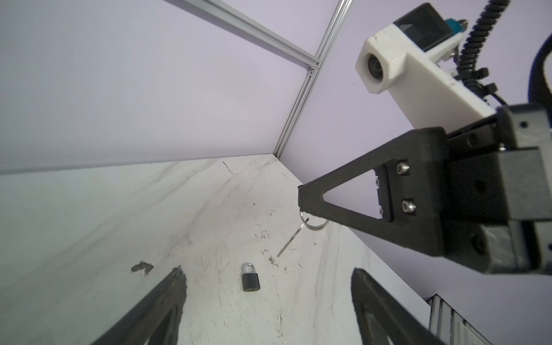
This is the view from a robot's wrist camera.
(1) Looking at this photo, what's the depth of the key at <294, 236> (inches)? No need to be exact.
Solution: 20
(2) How far from the camera would you say the spot at pixel <423, 75> is (inches)? No need to be exact.
Solution: 5
(3) Which one's nearer, the spot at pixel <182, 287> or the spot at pixel <266, 281>?
Solution: spot at pixel <182, 287>
